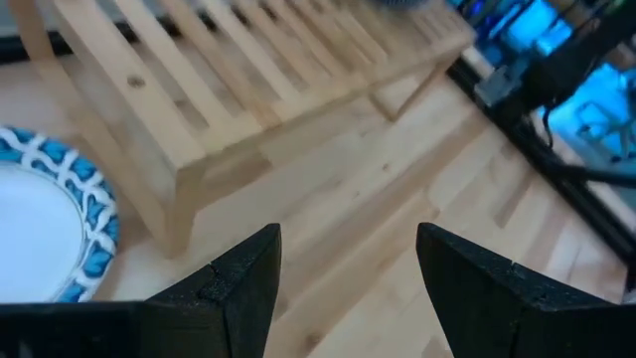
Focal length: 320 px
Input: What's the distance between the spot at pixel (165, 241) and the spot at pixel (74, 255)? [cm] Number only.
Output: 6.9
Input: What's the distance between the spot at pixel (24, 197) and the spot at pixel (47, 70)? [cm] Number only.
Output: 14.6
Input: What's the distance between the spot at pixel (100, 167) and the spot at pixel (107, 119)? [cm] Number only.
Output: 5.8
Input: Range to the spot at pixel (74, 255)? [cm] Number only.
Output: 25.8
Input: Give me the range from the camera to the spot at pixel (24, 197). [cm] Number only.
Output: 26.5
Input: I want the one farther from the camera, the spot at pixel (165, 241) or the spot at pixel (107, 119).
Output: spot at pixel (107, 119)
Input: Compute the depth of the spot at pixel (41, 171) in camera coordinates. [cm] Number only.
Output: 26.6
